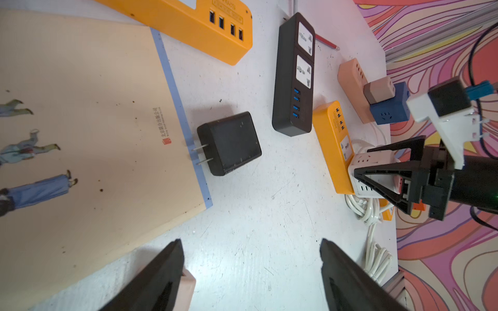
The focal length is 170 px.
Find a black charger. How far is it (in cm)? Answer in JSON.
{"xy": [228, 143], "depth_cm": 16.4}
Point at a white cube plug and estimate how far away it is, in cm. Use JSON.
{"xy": [368, 161], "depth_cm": 28.0}
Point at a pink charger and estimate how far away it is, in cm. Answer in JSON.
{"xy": [188, 285], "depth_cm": 13.2}
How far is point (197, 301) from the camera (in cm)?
15.8
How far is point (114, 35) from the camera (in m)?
0.135
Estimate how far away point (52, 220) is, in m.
0.108
